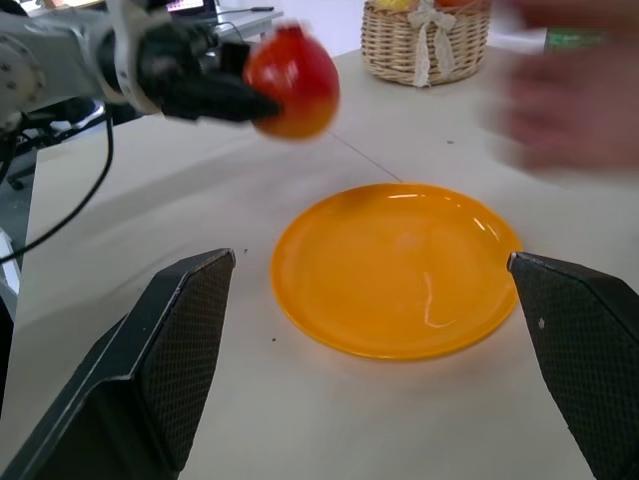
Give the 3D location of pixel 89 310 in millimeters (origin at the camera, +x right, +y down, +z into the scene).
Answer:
(-195, 62, 339)

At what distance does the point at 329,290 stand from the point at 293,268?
41 millimetres

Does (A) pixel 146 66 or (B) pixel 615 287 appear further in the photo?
(A) pixel 146 66

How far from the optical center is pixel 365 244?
351 millimetres

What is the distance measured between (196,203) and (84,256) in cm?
12.5

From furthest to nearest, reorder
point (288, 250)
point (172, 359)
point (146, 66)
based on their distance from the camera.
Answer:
point (288, 250) → point (146, 66) → point (172, 359)

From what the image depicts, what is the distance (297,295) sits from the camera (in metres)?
0.31

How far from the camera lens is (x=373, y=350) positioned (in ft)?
0.84

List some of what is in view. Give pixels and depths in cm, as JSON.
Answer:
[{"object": "plate", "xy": [399, 269], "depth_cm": 32.2}]

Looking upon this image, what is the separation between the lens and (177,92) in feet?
0.85

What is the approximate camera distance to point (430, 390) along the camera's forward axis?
0.24 metres

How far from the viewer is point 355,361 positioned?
264 mm

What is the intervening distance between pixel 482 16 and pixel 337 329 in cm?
53.6

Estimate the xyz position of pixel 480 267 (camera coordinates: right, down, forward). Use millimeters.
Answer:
(129, 22, 305)

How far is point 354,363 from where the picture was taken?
0.26 meters

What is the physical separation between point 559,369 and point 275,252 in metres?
0.28

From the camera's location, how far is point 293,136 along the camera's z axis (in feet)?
0.95
